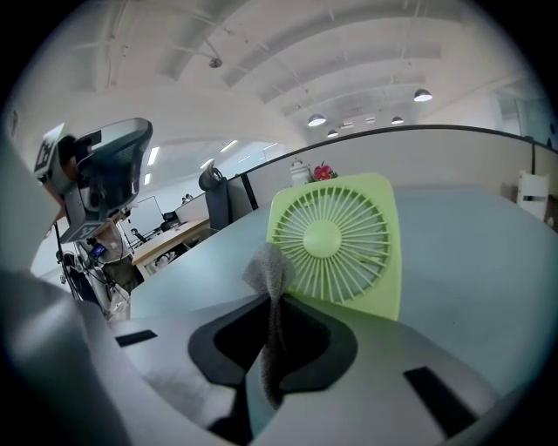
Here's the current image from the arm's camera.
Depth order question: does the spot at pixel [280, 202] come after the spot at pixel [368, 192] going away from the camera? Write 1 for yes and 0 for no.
1

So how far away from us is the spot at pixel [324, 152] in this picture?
~21.2 inches.

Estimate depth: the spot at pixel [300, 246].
~5.2 inches.

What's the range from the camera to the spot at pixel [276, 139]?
~152.9 inches.

